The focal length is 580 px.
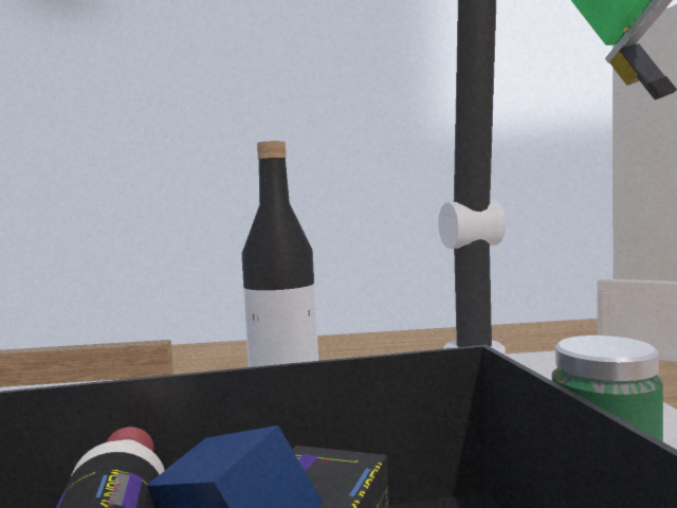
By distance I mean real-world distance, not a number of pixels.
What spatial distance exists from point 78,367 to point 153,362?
11.49 inches

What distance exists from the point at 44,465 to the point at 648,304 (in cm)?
174.2

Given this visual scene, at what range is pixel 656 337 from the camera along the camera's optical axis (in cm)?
171.8

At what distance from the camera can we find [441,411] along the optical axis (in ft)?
1.451

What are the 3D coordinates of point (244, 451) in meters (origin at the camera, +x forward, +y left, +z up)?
(0.263, 0.043, -0.090)

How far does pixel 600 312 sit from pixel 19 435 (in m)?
1.744

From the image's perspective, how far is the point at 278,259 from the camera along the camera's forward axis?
579 mm

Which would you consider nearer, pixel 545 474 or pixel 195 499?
pixel 195 499

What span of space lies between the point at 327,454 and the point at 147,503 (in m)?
0.119

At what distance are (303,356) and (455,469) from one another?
0.205m

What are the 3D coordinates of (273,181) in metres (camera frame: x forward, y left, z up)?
(0.594, 0.067, 0.075)

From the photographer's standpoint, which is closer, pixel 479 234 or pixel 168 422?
pixel 168 422

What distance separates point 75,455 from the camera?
0.396 m

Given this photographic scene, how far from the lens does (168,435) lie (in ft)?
1.334

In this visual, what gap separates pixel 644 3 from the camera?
419 mm

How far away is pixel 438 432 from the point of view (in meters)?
0.443

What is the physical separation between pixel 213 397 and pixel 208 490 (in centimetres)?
16.1

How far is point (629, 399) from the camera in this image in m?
0.329

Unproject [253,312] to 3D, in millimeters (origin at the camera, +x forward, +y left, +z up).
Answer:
(593, 88, -60)

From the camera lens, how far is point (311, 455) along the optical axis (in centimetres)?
36.7

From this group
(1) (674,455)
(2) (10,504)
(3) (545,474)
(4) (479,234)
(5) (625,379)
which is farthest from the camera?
(4) (479,234)

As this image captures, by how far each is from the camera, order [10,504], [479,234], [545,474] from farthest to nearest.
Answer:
[479,234] → [10,504] → [545,474]
